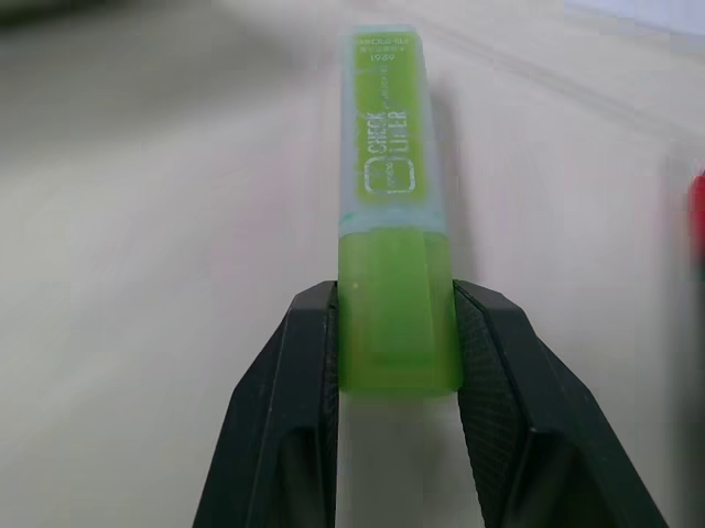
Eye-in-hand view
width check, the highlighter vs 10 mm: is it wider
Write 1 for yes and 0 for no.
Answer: 1
